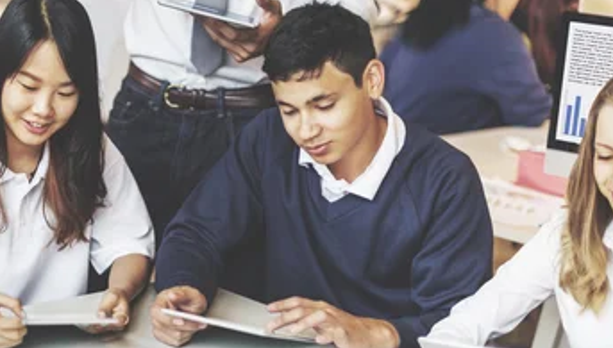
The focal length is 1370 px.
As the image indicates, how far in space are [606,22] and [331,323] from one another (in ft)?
3.60

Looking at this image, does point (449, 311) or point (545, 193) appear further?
point (545, 193)

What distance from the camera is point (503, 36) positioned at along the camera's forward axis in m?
3.69

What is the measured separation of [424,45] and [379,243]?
64.4 inches

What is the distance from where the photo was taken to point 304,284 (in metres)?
2.23

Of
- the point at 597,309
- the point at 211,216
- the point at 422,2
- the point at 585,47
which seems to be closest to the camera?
the point at 597,309

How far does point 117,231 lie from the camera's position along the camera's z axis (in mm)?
2203

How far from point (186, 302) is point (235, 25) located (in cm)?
59

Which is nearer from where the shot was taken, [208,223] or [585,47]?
[208,223]

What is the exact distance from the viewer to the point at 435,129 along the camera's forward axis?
387 centimetres

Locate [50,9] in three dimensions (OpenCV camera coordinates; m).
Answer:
(-0.39, -0.25, 2.09)

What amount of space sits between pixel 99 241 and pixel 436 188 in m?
0.55

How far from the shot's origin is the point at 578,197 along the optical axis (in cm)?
192

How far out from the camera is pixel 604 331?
1906mm

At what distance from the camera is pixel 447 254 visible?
2.10 m

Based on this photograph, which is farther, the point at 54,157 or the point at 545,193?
the point at 545,193

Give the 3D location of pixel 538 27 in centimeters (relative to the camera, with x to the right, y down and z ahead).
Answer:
(71, -45, 421)

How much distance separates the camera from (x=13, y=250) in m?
2.14

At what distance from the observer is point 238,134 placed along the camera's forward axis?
2.38 meters

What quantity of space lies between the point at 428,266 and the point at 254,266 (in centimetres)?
37

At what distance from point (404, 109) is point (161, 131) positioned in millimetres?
1349

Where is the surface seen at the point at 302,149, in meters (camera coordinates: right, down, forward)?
(-0.01, -0.04, 2.19)

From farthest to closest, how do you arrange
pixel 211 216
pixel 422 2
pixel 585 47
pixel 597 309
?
pixel 422 2 > pixel 585 47 > pixel 211 216 > pixel 597 309
